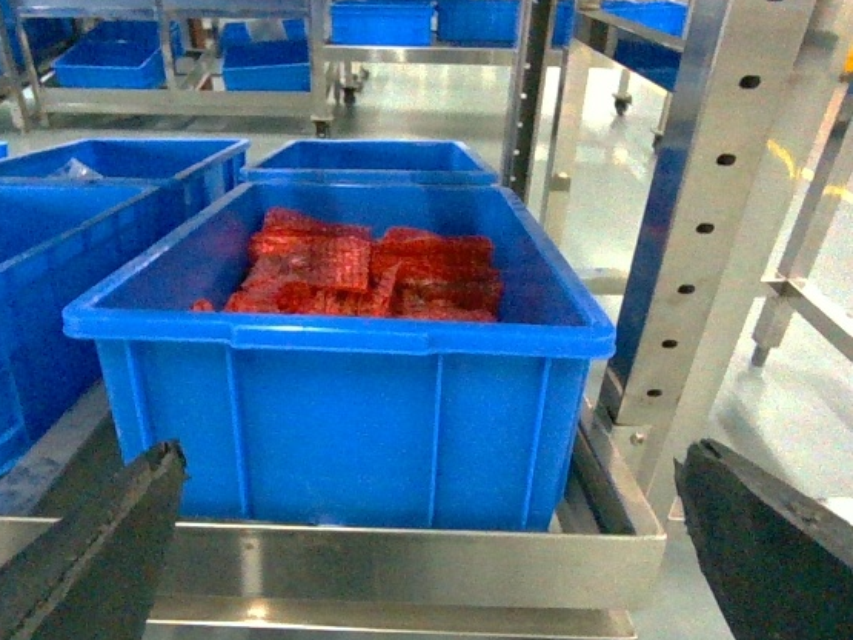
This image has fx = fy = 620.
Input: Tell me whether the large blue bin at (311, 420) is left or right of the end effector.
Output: left
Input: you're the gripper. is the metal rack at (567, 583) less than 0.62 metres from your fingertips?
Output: Yep
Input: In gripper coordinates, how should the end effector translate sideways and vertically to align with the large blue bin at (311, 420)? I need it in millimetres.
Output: 51 to the left, then 195 down
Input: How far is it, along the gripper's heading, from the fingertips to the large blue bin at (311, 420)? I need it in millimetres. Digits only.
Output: 246
